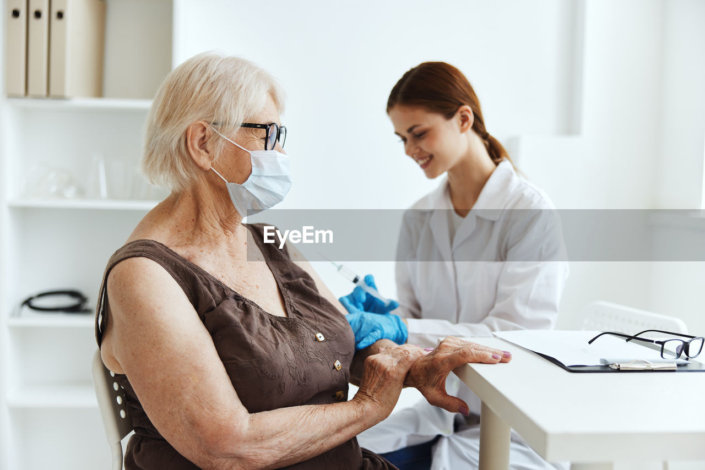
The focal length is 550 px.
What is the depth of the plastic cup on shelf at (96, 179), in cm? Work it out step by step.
Opposite edges: (97, 154), (97, 198)
Physical size ≈ 17.1 cm
Apparent size = 198 - 154 = 44 px
Depth = focal length * physical size / apparent size = 550 * 17.1 / 44 = 213.8 cm
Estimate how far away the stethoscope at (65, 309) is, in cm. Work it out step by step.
Opposite edges: (22, 301), (87, 301)
Physical size ≈ 25.3 cm
Apparent size = 87 - 22 = 65 px
Depth = focal length * physical size / apparent size = 550 * 25.3 / 65 = 214.1 cm
